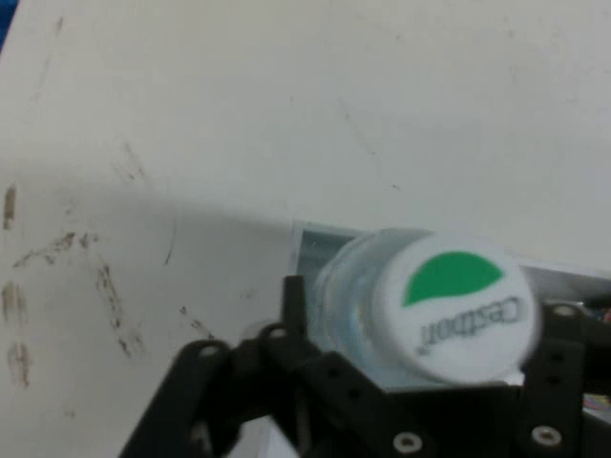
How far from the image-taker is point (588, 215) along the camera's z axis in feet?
1.075

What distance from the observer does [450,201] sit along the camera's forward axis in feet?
1.071

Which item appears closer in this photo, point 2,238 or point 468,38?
point 2,238

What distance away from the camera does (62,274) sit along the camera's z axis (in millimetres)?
311

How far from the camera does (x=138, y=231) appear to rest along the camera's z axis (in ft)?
1.038

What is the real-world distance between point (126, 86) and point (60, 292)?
121 mm

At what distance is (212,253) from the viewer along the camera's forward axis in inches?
12.42

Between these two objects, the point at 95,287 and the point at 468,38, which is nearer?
the point at 95,287

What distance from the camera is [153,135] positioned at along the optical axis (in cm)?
32.7

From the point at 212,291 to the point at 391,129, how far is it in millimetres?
137

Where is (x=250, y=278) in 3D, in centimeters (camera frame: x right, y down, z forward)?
(-3.0, 2.7, 31.4)

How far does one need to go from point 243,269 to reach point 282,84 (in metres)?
0.110

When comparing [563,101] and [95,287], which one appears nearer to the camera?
[95,287]

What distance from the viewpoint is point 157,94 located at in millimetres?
332

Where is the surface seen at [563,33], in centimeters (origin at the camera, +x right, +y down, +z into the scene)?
(15.4, -11.7, 34.9)

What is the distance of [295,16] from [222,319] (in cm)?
18.2

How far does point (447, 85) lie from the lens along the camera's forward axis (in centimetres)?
34.0

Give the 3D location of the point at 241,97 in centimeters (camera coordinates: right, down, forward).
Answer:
(-3.7, -7.5, 33.4)

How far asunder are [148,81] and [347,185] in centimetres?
12.9

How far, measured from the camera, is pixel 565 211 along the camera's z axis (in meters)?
0.328
